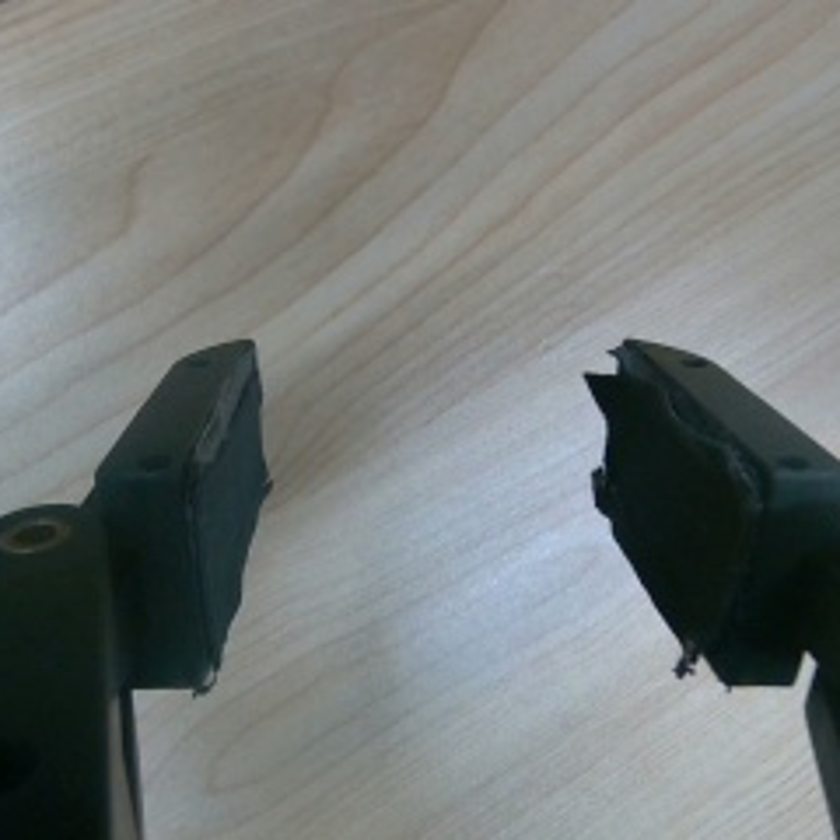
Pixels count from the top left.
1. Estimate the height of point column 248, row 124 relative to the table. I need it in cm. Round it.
0 cm
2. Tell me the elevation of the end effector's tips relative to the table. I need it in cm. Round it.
7 cm
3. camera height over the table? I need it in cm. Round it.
18 cm
